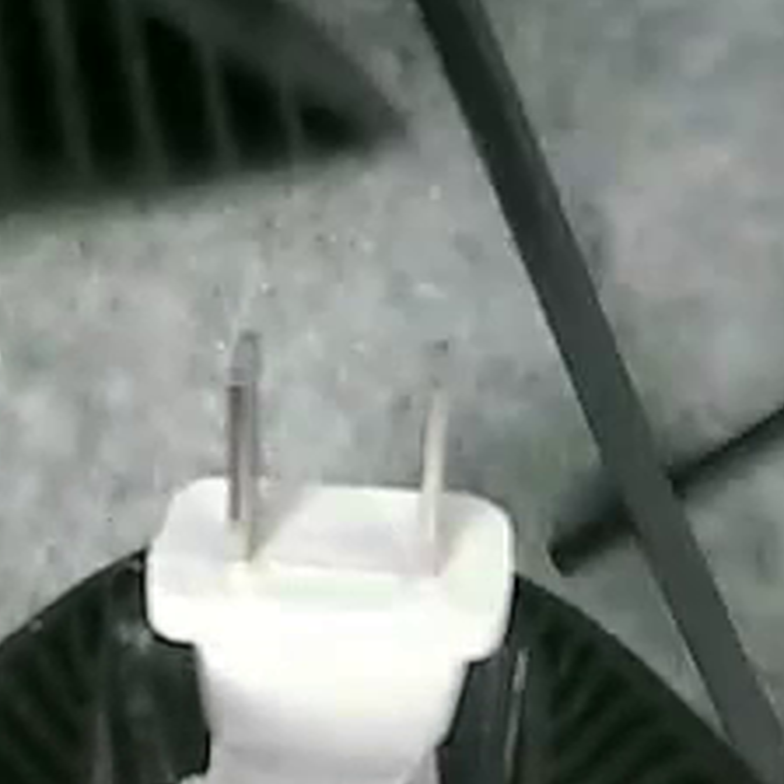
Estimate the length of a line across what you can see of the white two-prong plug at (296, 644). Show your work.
Physical size ≈ 2.4 cm
Edge pixels: (148, 580), (453, 712)
Apparent size = √((453 − 148)² + (712 − 580)²) = 332 px
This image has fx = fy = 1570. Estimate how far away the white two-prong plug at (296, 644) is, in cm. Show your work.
Depth = focal length × physical size / apparent size = 1570 × 2.4 / 332 = 11.3 cm
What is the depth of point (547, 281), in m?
0.159
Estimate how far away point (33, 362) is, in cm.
15.5
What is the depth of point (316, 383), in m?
0.160
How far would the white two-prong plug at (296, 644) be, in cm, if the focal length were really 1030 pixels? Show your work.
Depth = focal length × physical size / apparent size = 1030 × 2.4 / 332 = 7.4 cm
